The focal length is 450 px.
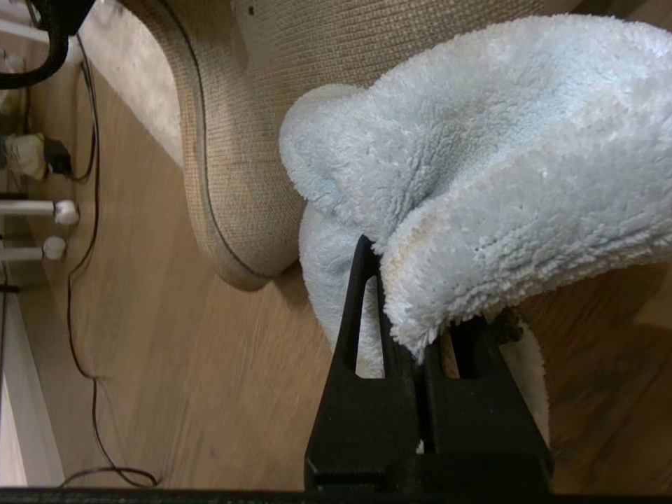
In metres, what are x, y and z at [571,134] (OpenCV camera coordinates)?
(0.043, -0.021, 0.078)

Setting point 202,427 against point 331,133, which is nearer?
point 331,133

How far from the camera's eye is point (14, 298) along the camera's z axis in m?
1.626

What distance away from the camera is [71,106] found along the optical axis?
3.361 ft

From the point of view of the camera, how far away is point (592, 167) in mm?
74

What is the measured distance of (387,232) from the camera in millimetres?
103

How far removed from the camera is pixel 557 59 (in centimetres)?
8.8

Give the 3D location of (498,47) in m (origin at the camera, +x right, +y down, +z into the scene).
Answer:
(0.035, -0.044, 0.094)

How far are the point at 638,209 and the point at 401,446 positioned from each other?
0.187ft

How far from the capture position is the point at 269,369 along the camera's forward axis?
1.584ft

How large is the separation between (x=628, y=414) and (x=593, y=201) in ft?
0.699

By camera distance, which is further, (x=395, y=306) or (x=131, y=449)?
(x=131, y=449)

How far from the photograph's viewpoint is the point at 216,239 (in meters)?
0.343

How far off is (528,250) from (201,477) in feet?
2.124

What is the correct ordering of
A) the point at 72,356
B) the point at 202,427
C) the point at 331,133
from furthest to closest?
the point at 72,356
the point at 202,427
the point at 331,133

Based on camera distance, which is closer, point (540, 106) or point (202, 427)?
point (540, 106)

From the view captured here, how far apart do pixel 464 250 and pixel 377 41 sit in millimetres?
171

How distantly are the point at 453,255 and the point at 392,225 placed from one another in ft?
0.076

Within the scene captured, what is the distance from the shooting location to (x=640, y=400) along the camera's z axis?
224 mm

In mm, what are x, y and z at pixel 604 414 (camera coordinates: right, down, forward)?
(149, 91, 237)

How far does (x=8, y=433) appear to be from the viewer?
181.0cm

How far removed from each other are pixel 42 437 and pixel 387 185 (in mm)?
1648

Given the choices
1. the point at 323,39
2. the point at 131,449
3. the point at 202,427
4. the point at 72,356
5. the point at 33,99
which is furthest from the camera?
the point at 33,99
